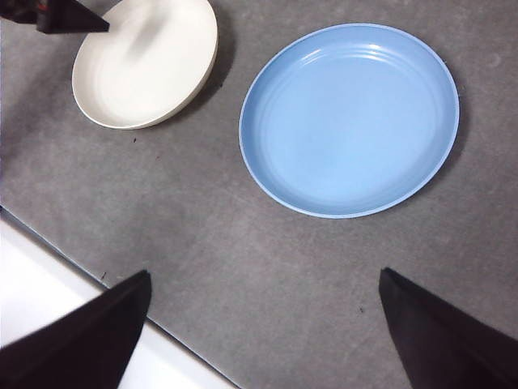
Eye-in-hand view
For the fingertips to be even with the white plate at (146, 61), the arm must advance 38.4 centimeters.
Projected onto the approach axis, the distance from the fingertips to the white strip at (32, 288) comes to 23.9 centimeters.
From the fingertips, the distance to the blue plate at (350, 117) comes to 27.0 centimeters.
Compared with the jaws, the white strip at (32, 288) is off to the left.
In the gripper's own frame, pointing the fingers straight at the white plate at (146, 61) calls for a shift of 14.9 centimeters to the left and 5.9 centimeters up.
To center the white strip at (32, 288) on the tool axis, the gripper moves 26.0 centimeters to the left and 17.4 centimeters down.
